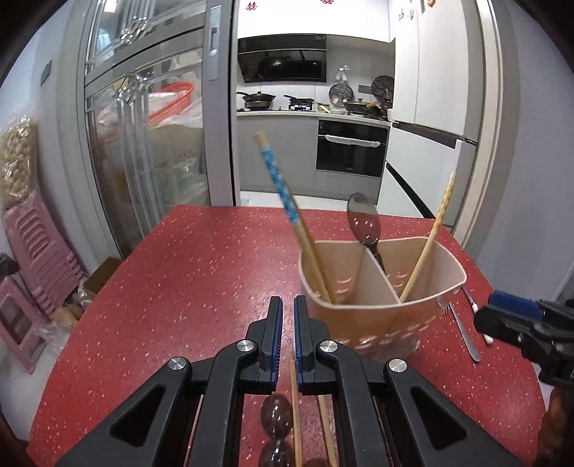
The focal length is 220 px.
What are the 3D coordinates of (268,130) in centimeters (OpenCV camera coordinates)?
(-19.4, -106.6, 185.8)

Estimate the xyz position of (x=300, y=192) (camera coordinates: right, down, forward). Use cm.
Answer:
(10.9, -53.2, 214.9)

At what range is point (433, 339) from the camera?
0.311 m

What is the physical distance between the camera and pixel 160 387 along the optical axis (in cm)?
5.3

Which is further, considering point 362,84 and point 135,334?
point 362,84

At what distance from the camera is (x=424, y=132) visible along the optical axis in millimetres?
696

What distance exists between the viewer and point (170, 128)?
1.907 feet

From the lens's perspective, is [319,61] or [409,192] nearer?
[409,192]

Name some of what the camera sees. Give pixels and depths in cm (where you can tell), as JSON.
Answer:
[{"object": "yellow-patterned chopstick", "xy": [436, 230]}, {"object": "beige two-part utensil holder", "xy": [377, 316], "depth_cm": 17.4}, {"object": "dark spoon", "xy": [364, 223]}]

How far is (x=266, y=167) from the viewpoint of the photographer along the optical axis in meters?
2.082

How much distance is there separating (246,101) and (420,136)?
1.825m

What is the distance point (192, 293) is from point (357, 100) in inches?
93.87

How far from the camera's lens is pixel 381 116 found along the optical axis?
5.579ft

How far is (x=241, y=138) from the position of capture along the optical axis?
6.383ft

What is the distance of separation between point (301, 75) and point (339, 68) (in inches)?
16.25

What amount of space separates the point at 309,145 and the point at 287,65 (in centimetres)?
102.4

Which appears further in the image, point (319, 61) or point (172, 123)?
point (319, 61)

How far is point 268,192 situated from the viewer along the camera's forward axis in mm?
2211
